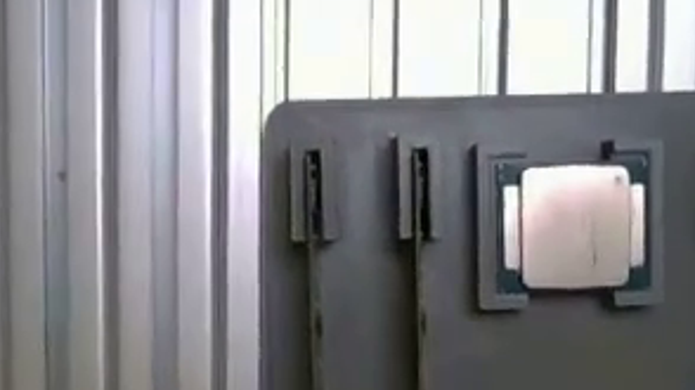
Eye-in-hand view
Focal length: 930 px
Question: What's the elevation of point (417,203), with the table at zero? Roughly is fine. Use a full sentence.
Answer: Relative to the table, the height of point (417,203) is 3 centimetres.

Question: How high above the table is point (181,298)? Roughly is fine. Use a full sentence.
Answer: Point (181,298) is 0 centimetres above the table.

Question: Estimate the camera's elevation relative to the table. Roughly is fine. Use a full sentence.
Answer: The lens's height over the table is 34 centimetres.

